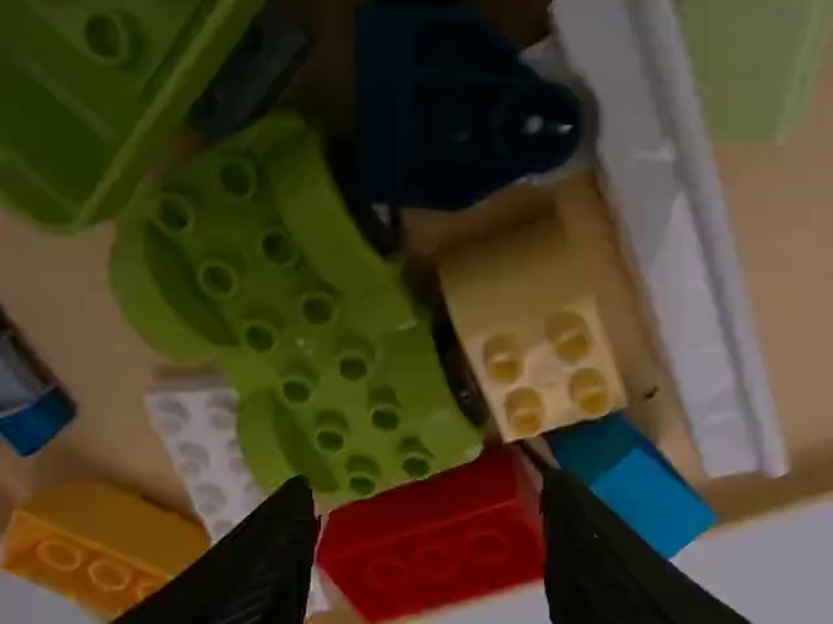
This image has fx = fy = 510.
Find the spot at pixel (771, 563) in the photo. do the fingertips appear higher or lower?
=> The fingertips are higher in the photo.
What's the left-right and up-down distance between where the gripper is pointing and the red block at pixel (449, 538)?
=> Move 0.6 centimetres right and 4.6 centimetres down.
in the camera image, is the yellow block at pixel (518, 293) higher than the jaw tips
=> Yep.
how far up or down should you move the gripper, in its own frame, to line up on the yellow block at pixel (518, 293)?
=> Roughly 2.6 centimetres up.
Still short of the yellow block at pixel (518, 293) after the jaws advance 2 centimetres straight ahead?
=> Yep.
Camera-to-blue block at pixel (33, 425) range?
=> 14.8 centimetres from the camera.
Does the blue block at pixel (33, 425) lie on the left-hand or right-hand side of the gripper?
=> I'd say left.
